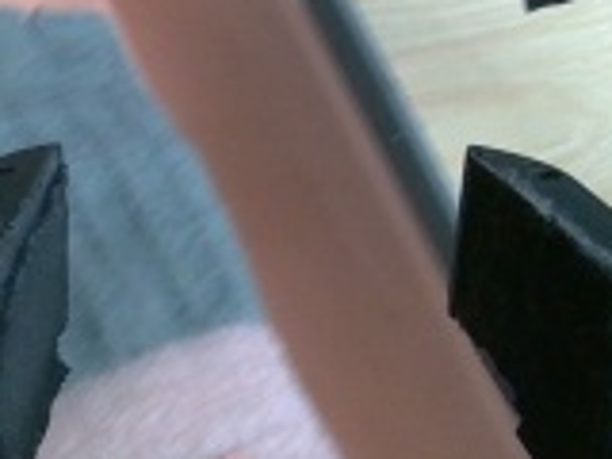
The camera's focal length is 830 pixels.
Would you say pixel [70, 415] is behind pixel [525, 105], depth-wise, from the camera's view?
No.

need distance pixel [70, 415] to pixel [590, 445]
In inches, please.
It's about 3.9 inches.

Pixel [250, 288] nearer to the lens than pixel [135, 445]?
No.

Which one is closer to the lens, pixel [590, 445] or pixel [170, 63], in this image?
Pixel [590, 445] is nearer.

